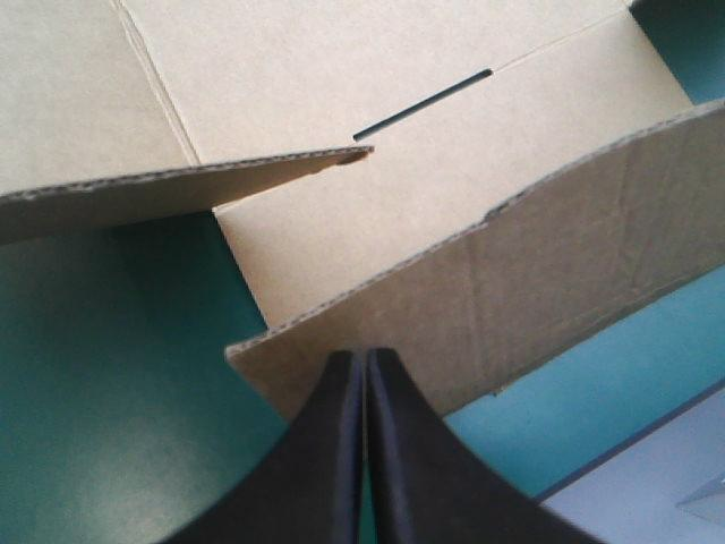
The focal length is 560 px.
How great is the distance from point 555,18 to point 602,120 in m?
0.046

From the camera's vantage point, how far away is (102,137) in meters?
0.217

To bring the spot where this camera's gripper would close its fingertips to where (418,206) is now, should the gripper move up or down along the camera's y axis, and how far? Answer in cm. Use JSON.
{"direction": "up", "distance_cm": 4.6}

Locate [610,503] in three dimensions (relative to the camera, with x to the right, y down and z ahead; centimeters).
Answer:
(8.2, 8.4, 18.4)

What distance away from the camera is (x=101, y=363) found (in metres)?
0.200

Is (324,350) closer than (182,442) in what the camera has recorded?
Yes

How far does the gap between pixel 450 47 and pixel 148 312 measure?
0.504ft

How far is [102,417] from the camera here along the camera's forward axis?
0.196m

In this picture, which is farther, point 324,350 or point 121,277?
point 121,277

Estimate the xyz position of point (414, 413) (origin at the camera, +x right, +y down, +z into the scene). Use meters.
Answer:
(0.009, 0.027, 0.089)

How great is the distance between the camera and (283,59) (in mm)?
225

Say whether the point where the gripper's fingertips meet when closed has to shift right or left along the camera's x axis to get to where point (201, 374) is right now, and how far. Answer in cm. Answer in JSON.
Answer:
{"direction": "left", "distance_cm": 5.7}

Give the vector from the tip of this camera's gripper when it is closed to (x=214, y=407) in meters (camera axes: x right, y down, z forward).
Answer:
(-0.051, 0.025, 0.075)

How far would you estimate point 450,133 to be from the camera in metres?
0.216

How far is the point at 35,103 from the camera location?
0.723ft

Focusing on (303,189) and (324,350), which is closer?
(324,350)

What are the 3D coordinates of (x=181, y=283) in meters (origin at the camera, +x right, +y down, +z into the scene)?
(-0.064, 0.015, 0.205)

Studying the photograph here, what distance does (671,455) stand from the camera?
186 millimetres

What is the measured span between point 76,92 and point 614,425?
0.761 feet

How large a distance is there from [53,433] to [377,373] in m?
0.149

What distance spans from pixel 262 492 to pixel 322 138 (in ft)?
0.539

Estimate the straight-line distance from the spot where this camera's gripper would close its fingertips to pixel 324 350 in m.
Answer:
0.014

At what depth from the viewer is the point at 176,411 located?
7.70 inches

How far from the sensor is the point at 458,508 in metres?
0.064

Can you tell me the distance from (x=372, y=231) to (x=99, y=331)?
105 mm
